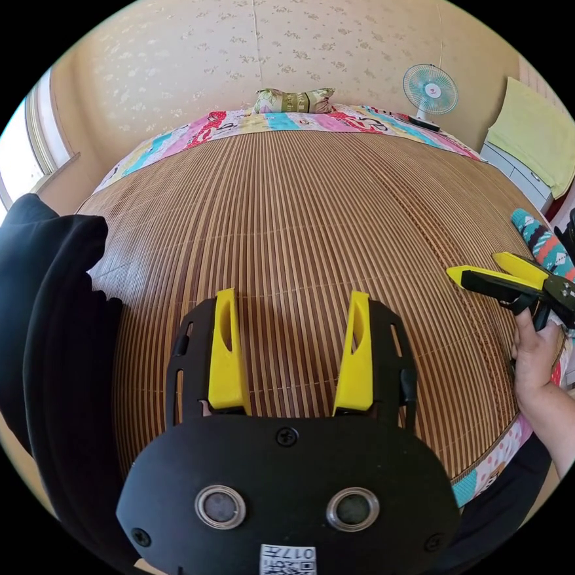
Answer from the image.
Depth of the point at (x=416, y=168) from the viewer (cm)? Leave out the unit.
33.4

I wonder if the point at (x=296, y=243) is further away from the camera than the point at (x=296, y=202). (Y/N)
N

Does the point at (x=221, y=200) fall at a range of less than 50 centimetres from the camera? (Y/N)
Y

The point at (x=336, y=140) is how far from the point at (x=221, y=200) (cm)? Leave out the unit.
39.6

Which is further off, the point at (x=147, y=323) or the point at (x=303, y=199)?
point at (x=303, y=199)

Can you tell how far the point at (x=336, y=140) is from the camera (cm)? Leave out the unit.
41.1

